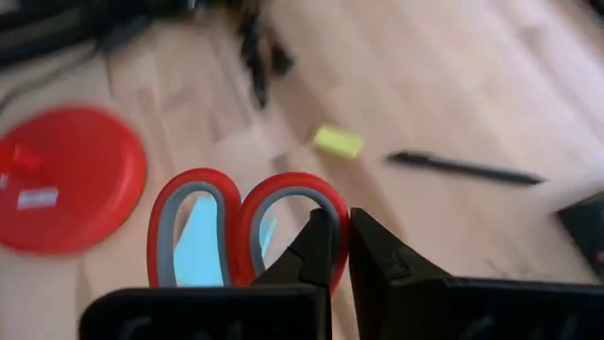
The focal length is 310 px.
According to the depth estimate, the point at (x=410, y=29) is thirty-five centimetres from the camera.
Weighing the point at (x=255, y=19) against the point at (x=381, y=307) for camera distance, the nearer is the point at (x=381, y=307).
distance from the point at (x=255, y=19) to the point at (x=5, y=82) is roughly twenty-nine centimetres
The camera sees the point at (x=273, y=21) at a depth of thirty-six centimetres.
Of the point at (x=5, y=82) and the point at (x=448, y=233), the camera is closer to the point at (x=448, y=233).
